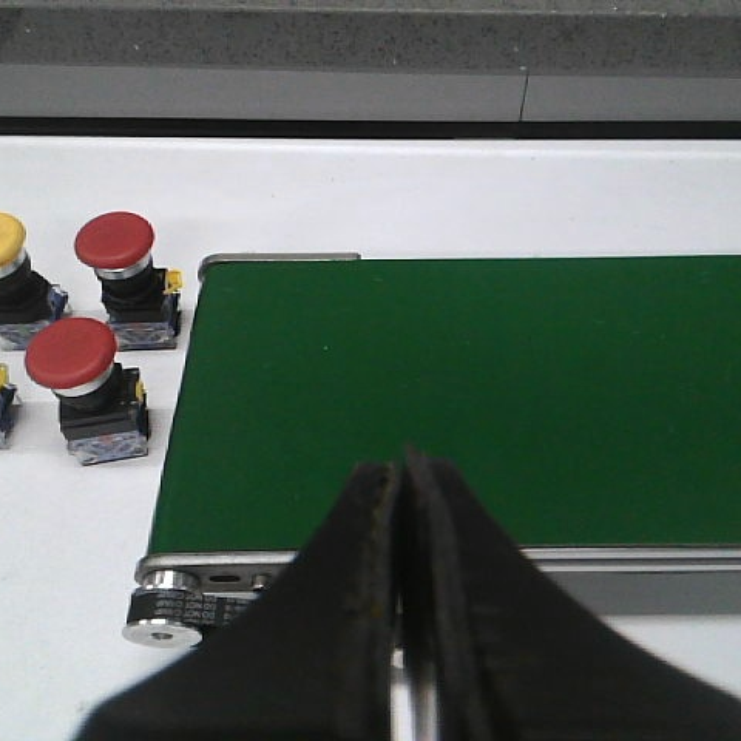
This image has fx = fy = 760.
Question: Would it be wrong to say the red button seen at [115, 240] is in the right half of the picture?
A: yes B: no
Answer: A

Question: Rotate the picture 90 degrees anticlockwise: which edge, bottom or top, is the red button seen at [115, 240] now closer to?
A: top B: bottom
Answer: B

